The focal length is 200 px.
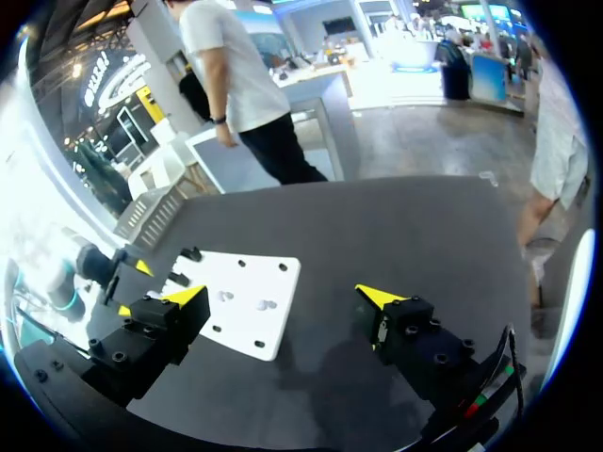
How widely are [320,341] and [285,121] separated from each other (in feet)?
2.624

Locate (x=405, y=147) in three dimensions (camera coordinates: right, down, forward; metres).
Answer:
(1.014, -0.634, 1.454)

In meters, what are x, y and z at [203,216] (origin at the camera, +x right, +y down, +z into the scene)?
(-0.232, -0.010, 0.501)

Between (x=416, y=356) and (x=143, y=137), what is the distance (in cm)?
602.5

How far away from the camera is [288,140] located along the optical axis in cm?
82.1

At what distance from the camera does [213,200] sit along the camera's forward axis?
0.536m

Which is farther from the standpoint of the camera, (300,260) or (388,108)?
(388,108)

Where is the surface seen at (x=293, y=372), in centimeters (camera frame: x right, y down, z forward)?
(0.5, 19.0, 19.5)

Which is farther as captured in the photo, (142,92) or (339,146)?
(142,92)

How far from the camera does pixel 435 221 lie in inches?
9.64

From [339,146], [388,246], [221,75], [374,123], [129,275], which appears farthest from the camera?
[374,123]

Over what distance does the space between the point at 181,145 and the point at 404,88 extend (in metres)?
3.067

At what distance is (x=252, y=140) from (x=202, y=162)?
0.953m

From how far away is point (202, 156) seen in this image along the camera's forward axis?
1489mm

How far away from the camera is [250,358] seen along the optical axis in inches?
8.83

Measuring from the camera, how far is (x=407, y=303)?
0.241 ft

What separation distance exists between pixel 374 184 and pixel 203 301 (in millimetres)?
347

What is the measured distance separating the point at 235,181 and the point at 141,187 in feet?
3.201

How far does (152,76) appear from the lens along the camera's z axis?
1.981 m

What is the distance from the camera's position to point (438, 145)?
1.310 m

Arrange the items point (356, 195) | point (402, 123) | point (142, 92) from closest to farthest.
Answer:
point (356, 195), point (402, 123), point (142, 92)

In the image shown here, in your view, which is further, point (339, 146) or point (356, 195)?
point (339, 146)

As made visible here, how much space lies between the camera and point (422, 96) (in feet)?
6.104
